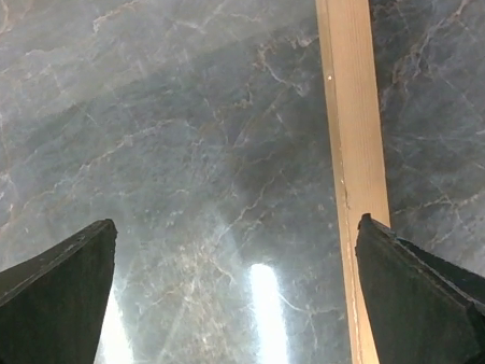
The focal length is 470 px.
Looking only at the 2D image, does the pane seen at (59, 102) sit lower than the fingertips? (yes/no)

no

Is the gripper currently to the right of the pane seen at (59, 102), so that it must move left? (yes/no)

yes

